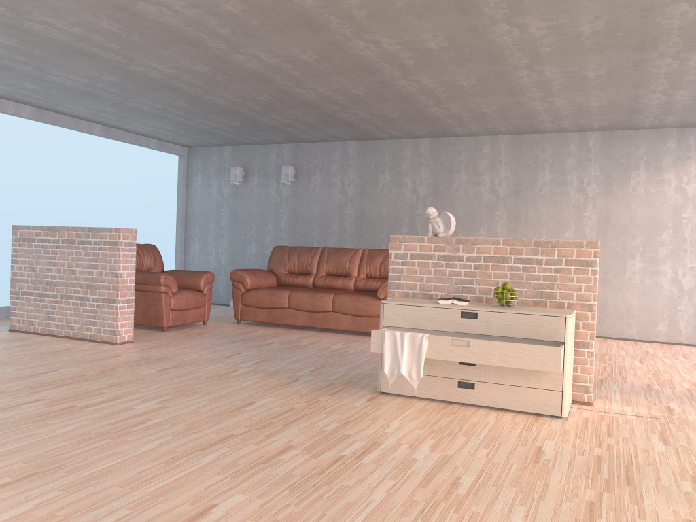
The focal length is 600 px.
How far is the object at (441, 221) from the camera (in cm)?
434.7
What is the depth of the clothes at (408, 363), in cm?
366.4
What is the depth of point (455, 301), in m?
3.905
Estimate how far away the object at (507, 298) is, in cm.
385.0
